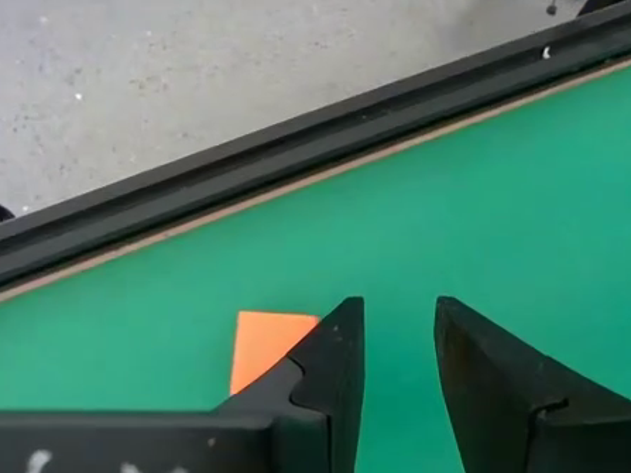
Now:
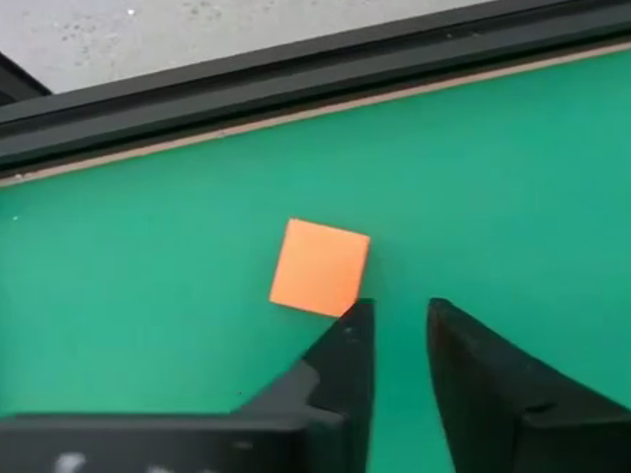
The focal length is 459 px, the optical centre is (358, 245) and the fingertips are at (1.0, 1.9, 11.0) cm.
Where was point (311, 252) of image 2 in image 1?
[262, 339]
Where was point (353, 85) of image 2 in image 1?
[284, 174]
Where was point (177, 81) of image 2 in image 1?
[126, 191]
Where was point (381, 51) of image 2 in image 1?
[307, 140]
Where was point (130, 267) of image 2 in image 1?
[89, 379]
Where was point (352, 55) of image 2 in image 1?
[279, 147]
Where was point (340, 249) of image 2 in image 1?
[288, 332]
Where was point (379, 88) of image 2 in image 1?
[308, 172]
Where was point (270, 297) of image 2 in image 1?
[231, 384]
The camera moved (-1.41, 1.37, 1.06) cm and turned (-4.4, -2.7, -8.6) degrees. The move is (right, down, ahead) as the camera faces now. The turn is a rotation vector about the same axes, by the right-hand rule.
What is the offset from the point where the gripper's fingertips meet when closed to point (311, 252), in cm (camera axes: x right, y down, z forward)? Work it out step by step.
In image 1: (262, 339)
Lens distortion: small
Without the rotation = (262, 339) rotated by (4.4, 2.7, 8.6) degrees = (275, 289)
Shift in y = 289 - 252 = 37 px
Pixels from centre = 289 - 245 = 44 px
Depth = (focal length * move down - pixels from centre * move ahead) / shift = (459 * 1.37 - 44 * 1.06) / 37 = (628.83 - 46.64) / 37 = 582.19 / 37 = 15.7 cm
Right of the camera = (x - centre x) * depth / focal length = (311 - 358) * 15.7 / 459 = -1.6 cm
Down from the camera = (y - centre y) * depth / focal length = (252 - 245) * 15.7 / 459 = 0.2 cm
Offset = (right, down, depth) - fingertips = (-1.6, 0.2, 15.7) - (1.0, 1.9, 11.0) = (-2.6, -1.7, 4.7) cm
Is that point where the fingertips would close? no
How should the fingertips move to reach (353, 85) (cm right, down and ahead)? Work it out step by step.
In image 1: (284, 174)
Lens distortion: small
Without the rotation = (284, 174) rotated by (4.4, 2.7, 8.6) degrees = (319, 129)
Shift in y = 129 - 85 = 44 px
Pixels from centre = 129 - 245 = -116 px
Depth = (focal length * move down - pixels from centre * move ahead) / shift = (459 * 1.37 - (-116) * 1.06) / 44 = (628.83 - (-122.96)) / 44 = 751.79 / 44 = 17.1 cm
Right of the camera = (x - centre x) * depth / focal length = (353 - 358) * 17.1 / 459 = -0.2 cm
Down from the camera = (y - centre y) * depth / focal length = (85 - 245) * 17.1 / 459 = -6.0 cm
Offset = (right, down, depth) - fingertips = (-0.2, -6.0, 17.1) - (1.0, 1.9, 11.0) = (-1.2, -7.9, 6.1) cm
Is that point where the fingertips would close? no
